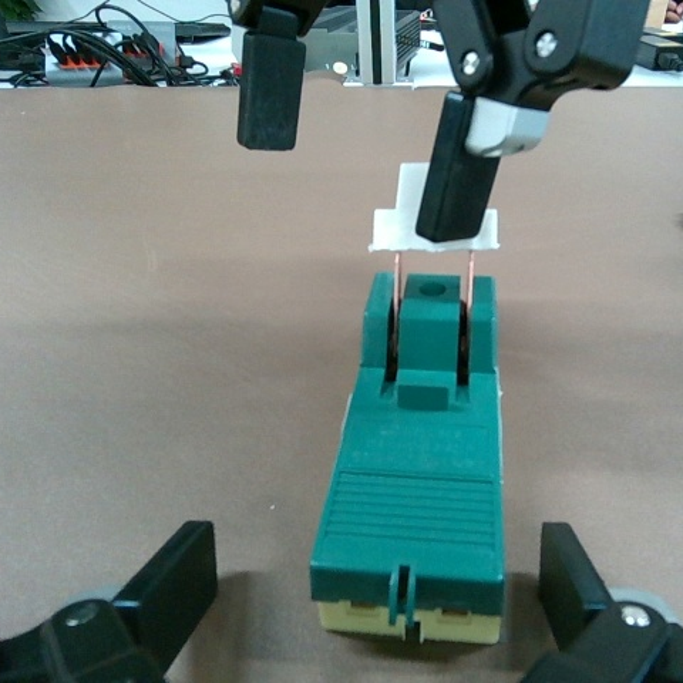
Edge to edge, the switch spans four centimetres.
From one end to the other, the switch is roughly eleven centimetres.
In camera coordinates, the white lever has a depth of eighteen centimetres.
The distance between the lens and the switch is fourteen centimetres.
